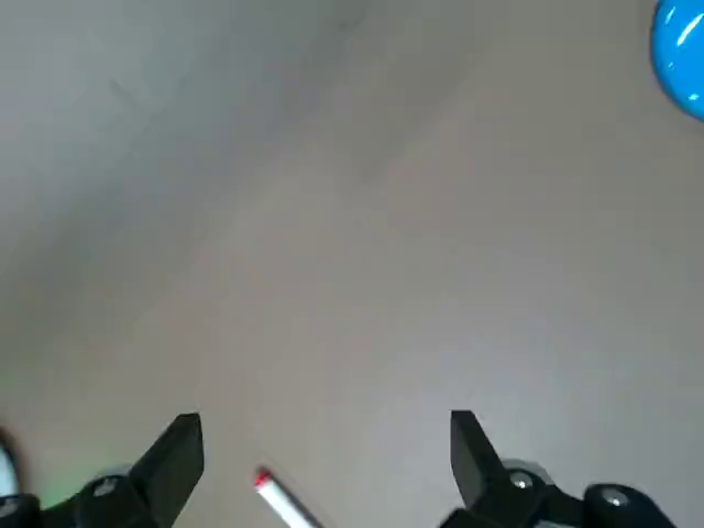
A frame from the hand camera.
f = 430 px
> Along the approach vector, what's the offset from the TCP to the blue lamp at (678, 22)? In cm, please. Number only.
17.9
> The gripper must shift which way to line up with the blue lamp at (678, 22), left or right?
right
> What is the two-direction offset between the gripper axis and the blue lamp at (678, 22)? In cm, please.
right 24.3, then up 21.2
